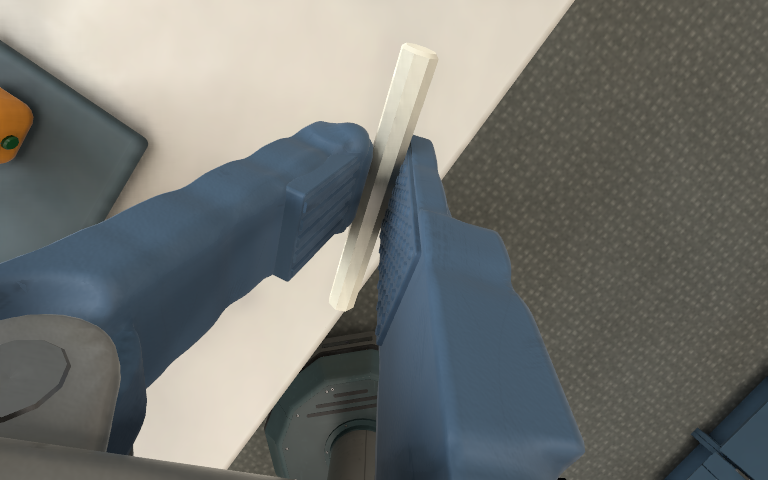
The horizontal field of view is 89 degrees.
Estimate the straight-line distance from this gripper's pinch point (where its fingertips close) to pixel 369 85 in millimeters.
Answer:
87

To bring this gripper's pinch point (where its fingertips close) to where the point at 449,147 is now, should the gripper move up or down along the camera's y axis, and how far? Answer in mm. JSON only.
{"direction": "up", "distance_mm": 26}

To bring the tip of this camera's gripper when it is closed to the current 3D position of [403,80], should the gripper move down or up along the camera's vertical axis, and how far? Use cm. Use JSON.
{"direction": "up", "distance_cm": 1.9}

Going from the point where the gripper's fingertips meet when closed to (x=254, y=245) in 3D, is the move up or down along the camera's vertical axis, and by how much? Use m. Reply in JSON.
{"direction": "down", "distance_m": 0.026}

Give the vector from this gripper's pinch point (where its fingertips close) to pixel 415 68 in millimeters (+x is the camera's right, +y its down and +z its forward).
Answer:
(6, -21, -39)

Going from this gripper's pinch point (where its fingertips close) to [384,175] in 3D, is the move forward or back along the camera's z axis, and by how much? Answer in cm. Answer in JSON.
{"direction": "back", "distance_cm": 2.1}

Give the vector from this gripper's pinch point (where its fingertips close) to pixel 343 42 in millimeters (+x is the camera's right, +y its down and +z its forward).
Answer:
(-24, -78, 60)

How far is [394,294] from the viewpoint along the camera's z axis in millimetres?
89

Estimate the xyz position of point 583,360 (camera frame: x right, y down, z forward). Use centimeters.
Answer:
(61.2, 36.9, 119.4)

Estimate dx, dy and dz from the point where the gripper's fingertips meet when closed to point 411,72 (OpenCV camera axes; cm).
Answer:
(0.5, -2.0, -3.9)

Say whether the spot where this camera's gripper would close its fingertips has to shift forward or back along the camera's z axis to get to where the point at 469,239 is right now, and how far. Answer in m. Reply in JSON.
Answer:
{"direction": "back", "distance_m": 0.058}

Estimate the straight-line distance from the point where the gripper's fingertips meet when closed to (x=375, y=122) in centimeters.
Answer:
7.9

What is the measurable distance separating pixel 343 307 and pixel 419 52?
0.317 feet

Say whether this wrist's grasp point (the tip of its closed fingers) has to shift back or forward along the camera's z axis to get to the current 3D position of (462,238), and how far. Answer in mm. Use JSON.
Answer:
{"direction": "back", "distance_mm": 59}

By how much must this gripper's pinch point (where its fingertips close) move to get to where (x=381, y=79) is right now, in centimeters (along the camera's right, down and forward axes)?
(-0.4, -6.1, 6.4)

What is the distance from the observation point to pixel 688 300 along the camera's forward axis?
1.160 m

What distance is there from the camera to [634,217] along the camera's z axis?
110.4cm

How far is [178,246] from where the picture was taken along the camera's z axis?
0.064 meters
